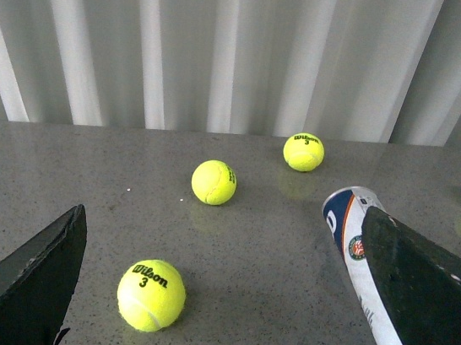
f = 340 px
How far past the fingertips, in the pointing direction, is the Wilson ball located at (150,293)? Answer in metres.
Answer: 0.129
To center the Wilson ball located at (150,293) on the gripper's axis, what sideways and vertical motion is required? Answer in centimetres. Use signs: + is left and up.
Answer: 4.6, -20.8
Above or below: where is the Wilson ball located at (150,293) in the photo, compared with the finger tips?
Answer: below
